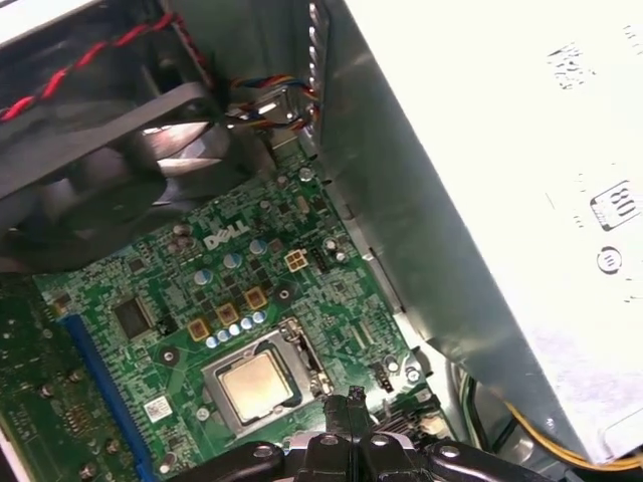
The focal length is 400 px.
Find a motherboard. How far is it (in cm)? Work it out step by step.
Location: (215, 331)
Opposite edges: (107, 404), (368, 266)
Size in the image = sqrt((368 - 107)^2 + (404 - 266)^2) = 295 px
Real size: about 16.4 cm
Distance from the camera = focal length * real size / size in the image = 400 * 16.4 / 295 = 22.2 cm
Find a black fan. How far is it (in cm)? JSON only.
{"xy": [111, 156], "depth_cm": 11.8}
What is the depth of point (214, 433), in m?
0.227
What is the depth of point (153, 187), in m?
0.134
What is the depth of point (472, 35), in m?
0.093
